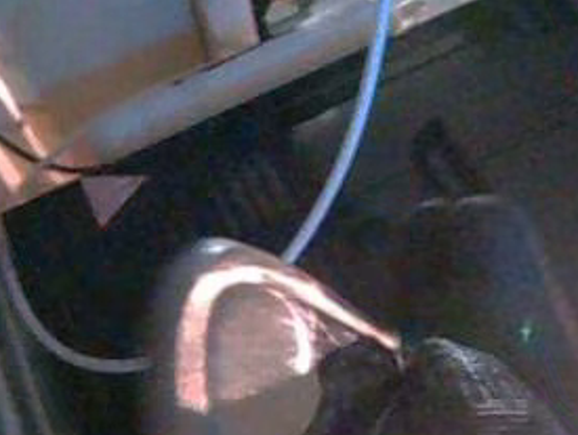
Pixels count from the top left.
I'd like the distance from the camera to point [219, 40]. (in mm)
roughly 696mm
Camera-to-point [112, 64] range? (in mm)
roughly 685mm
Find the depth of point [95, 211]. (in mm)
roughly 563mm
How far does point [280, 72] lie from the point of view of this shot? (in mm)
roughly 611mm
